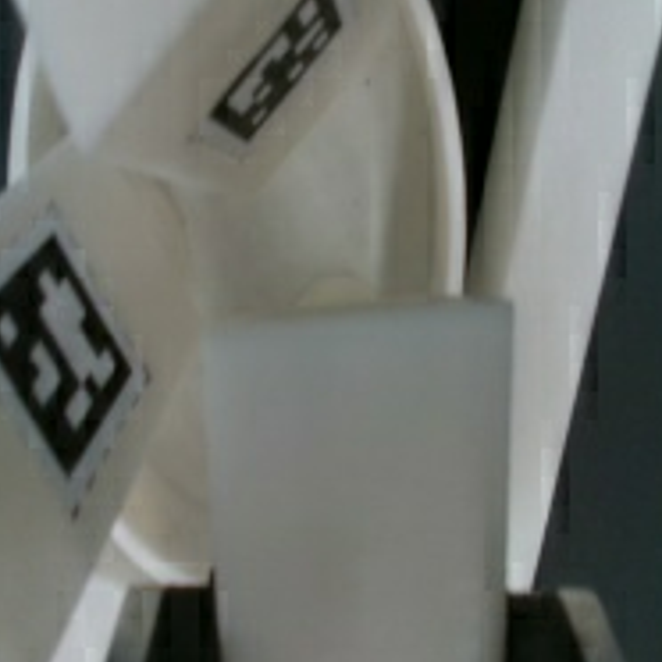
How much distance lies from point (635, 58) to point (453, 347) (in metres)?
0.07

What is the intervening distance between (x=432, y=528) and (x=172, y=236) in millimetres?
84

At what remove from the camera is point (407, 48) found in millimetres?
134

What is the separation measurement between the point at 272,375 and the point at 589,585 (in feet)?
0.44

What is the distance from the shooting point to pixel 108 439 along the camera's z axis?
0.10 m

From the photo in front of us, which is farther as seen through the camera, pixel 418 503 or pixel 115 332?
pixel 115 332

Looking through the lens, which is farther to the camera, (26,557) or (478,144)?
(478,144)

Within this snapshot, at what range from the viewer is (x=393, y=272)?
5.74 inches

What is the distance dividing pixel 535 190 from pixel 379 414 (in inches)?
2.56

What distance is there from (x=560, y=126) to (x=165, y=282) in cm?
8.8

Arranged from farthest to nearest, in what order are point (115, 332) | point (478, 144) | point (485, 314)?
point (478, 144) → point (115, 332) → point (485, 314)

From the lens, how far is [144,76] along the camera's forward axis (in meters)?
0.06

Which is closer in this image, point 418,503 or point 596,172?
point 418,503

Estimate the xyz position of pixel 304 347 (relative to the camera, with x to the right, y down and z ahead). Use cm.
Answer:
(-0.4, 0.1, 7.3)

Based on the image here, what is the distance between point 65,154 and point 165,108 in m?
0.06

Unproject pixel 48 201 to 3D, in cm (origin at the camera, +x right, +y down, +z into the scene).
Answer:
(-5.3, -1.4, 10.4)

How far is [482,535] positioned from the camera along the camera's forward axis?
77 mm

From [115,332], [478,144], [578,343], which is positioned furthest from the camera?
[478,144]

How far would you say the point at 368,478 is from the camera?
0.07 m

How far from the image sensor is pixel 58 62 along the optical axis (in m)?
0.06

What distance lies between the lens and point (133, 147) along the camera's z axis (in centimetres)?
6.8

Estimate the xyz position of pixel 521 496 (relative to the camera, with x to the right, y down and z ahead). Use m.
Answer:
(0.045, 0.022, 0.134)

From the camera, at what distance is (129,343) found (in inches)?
4.30
